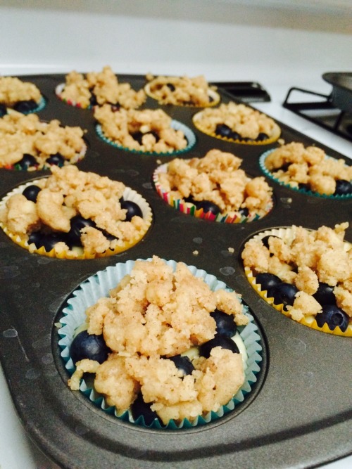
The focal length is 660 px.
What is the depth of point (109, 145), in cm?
37.2
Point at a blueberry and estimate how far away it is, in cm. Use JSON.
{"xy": [217, 343], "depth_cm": 24.7}
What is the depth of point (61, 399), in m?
0.22
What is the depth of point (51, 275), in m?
0.27
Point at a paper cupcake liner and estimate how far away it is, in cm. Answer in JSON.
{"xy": [103, 290], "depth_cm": 27.1}
